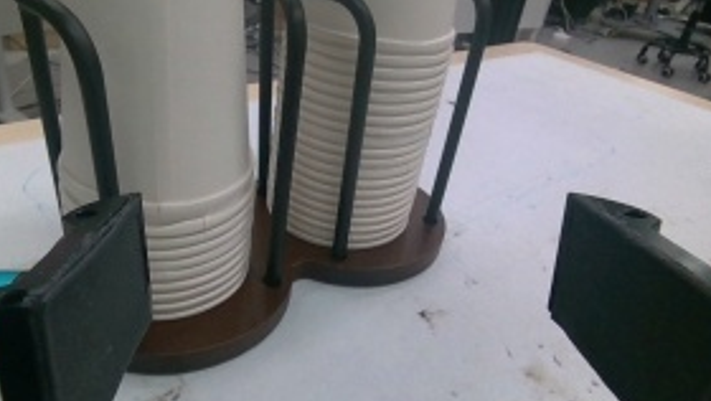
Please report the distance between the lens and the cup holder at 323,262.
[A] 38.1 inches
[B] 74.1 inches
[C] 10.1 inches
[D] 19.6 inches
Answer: [C] 10.1 inches
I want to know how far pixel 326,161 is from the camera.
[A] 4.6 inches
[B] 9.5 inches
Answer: [B] 9.5 inches
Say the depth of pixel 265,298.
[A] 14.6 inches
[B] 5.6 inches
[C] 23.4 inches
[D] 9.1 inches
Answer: [D] 9.1 inches
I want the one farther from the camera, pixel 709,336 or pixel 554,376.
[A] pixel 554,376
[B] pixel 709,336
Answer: [A] pixel 554,376
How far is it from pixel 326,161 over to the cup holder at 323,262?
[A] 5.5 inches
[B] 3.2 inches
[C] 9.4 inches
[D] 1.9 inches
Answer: [D] 1.9 inches
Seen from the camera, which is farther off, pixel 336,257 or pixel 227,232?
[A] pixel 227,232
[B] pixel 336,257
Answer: [B] pixel 336,257
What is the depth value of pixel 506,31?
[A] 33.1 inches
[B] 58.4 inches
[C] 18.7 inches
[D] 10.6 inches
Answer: [B] 58.4 inches
